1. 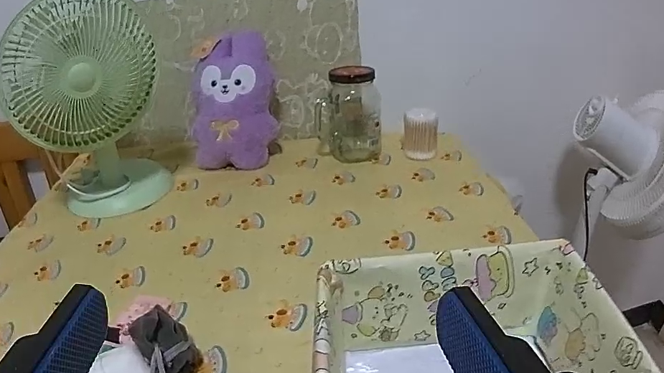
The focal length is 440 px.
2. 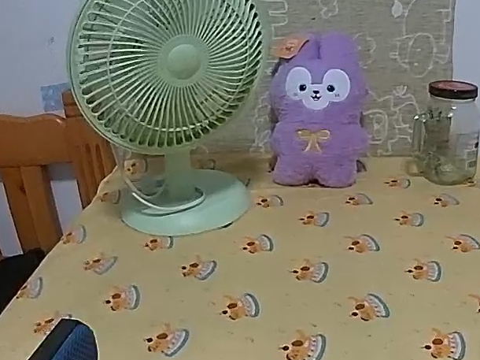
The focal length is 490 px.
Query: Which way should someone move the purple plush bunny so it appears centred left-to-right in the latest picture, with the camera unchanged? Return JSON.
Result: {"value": "left"}
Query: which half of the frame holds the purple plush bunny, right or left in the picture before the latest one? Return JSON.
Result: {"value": "left"}
